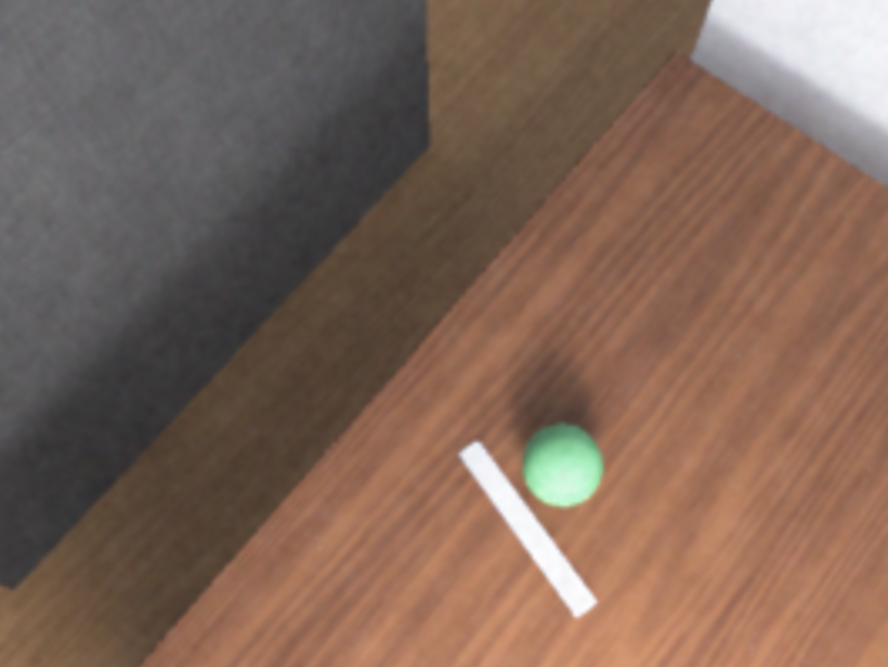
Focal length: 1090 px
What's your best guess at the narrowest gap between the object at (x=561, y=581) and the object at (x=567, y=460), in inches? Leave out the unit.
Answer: 0.7
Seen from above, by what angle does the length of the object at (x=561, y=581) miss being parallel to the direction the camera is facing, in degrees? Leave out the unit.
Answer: 35
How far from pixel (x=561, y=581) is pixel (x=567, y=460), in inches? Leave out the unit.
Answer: 4.2
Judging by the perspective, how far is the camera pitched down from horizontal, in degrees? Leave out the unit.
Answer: 71
